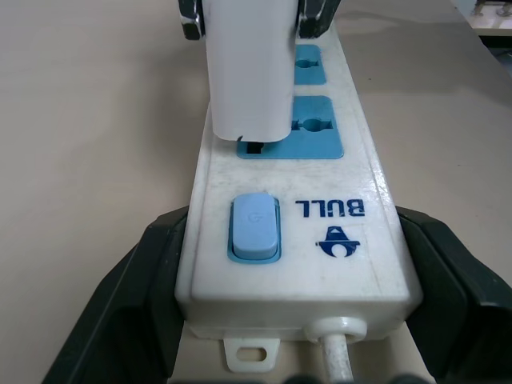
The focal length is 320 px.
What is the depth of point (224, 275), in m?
0.073
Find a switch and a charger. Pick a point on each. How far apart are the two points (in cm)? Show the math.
Switch: at (254, 228), depth ≈ 7.7 cm
Charger: at (246, 67), depth ≈ 7.4 cm
Gap in the image plane ≈ 3.8 cm
Depth gap = 7.7 - 7.4 = 0.3 cm
Total distance = √(gap in the image plane² + depth gap²) = √(3.8² + 0.3²) = 3.8 cm
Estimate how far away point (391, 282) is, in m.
0.072
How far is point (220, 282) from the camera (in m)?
0.072
